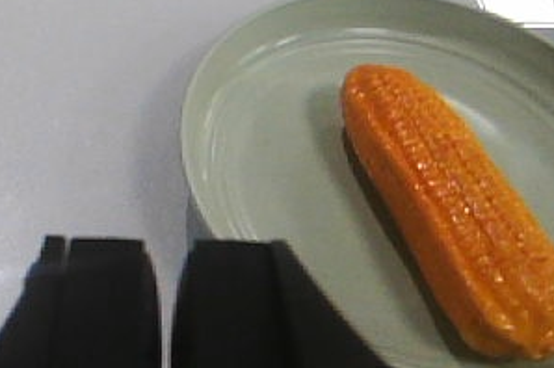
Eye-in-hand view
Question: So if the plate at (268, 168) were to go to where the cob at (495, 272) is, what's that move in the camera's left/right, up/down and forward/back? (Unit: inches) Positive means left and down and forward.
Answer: (-2.8, +1.2, -2.4)

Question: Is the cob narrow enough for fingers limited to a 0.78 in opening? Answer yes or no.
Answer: no

